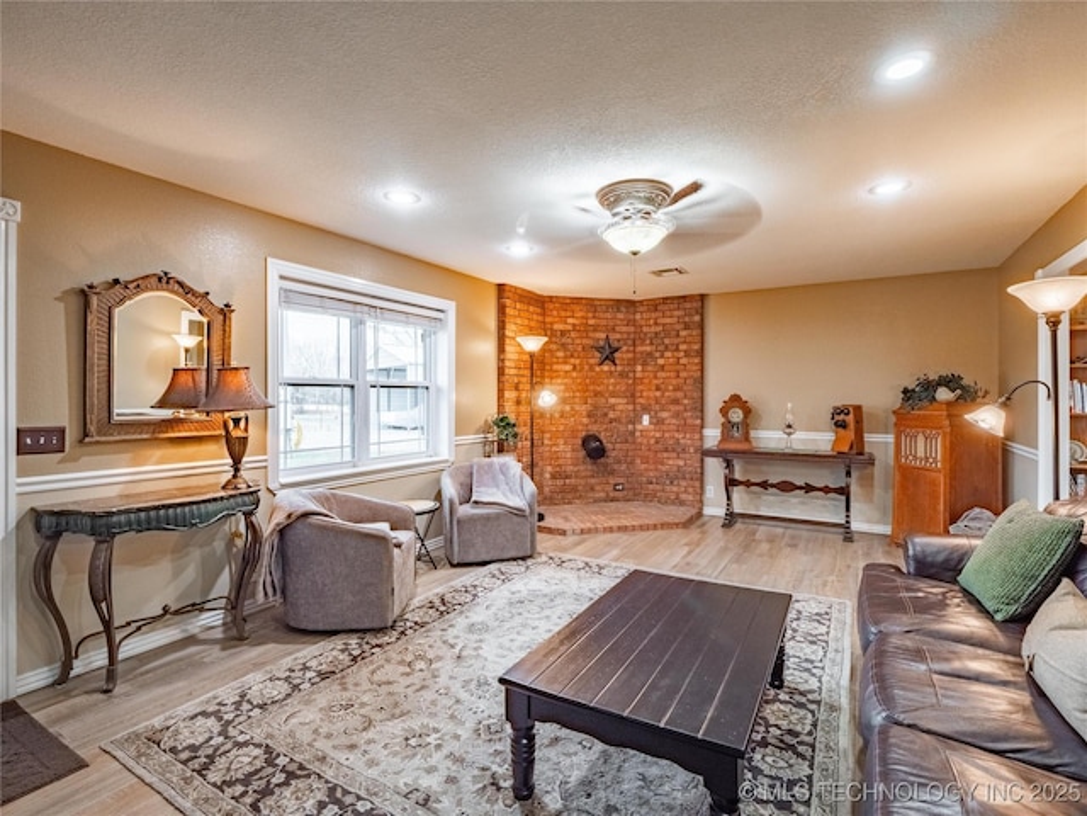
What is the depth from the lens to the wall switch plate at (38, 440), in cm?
251.4
